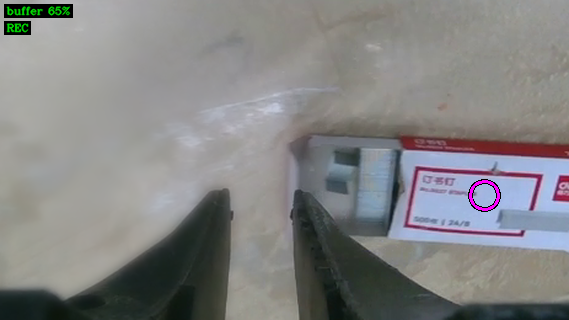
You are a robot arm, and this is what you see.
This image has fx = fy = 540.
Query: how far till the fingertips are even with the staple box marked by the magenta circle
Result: 2.9 cm
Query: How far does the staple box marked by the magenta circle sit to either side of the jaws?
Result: 7.8 cm right
